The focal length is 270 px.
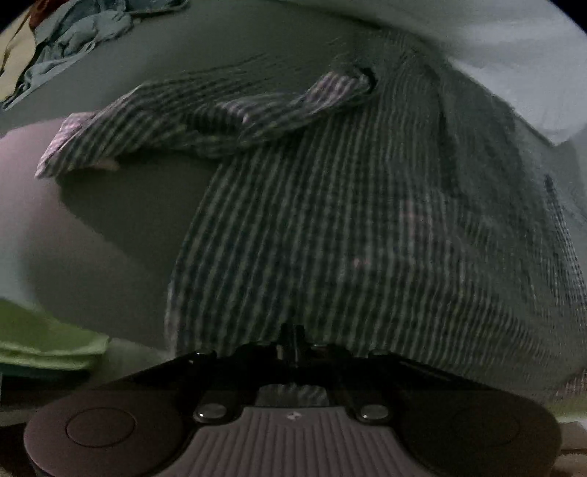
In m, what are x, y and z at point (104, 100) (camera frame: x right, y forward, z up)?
(-0.216, 0.211, 0.188)

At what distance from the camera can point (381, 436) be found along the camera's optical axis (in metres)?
0.052

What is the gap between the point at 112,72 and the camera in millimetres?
231

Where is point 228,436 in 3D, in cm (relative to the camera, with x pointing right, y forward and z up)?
(-1.5, 5.3, -3.8)

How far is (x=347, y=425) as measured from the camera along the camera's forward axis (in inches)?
2.24

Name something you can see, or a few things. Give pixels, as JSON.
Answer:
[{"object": "checked shirt", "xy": [349, 228]}, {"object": "grey sheet", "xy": [228, 48]}]

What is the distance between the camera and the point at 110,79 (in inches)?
8.90

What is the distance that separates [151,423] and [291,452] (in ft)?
0.113

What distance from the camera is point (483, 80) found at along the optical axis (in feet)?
1.424

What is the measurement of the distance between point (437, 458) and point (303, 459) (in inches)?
1.12

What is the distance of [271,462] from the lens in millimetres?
45

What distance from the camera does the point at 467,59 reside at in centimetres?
40.0

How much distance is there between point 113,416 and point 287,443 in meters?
0.045

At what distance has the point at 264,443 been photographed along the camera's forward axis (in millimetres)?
51

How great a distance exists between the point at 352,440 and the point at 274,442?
0.017 meters
